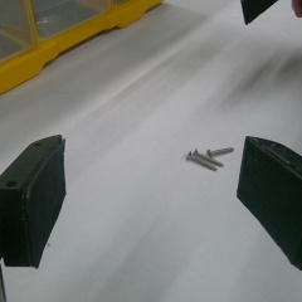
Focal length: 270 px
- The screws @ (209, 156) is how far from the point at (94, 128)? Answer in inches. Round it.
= 4
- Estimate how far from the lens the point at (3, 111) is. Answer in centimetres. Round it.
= 23
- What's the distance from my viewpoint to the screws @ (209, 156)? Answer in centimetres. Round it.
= 22
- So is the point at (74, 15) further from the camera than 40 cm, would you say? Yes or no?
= no
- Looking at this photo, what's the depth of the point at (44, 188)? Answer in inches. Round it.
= 3
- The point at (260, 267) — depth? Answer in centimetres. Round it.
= 17
